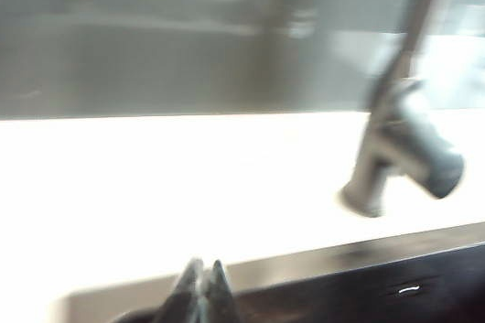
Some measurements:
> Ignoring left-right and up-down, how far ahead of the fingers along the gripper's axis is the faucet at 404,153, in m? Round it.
0.18 m along the approach axis.
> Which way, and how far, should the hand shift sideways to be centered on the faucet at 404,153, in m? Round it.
For the faucet at 404,153: 0.12 m right.
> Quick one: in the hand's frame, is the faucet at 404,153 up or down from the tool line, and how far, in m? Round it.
Shift 0.09 m down.
